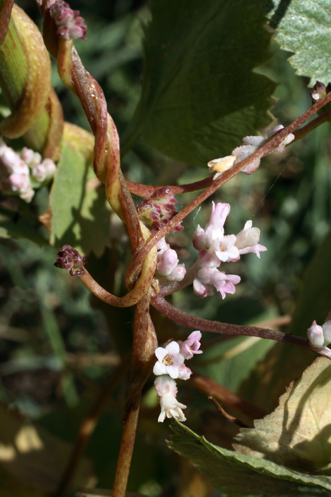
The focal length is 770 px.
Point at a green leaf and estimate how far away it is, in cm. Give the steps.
Location: (78, 205)
Opposite edges: (67, 144), (86, 253)
Apparent size = √((86 - 67)² + (253 - 144)²) = 111 px
True size ≈ 1.5 cm
Distance from the camera = focal length · true size / apparent size = 770 · 1.5 / 111 = 10.4 cm
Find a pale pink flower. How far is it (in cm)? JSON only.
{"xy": [214, 281], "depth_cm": 8.3}
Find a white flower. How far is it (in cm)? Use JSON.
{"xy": [168, 398], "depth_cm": 8.0}
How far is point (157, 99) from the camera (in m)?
0.113
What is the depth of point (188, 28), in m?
0.105
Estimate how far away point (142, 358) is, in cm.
8.1
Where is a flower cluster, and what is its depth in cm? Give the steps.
Location: (220, 252)
Opposite edges: (205, 296), (229, 206)
Apparent size = √((229 - 205)² + (296 - 206)²) = 93 px
True size ≈ 1.0 cm
Distance from the camera = focal length · true size / apparent size = 770 · 1.0 / 93 = 8.3 cm
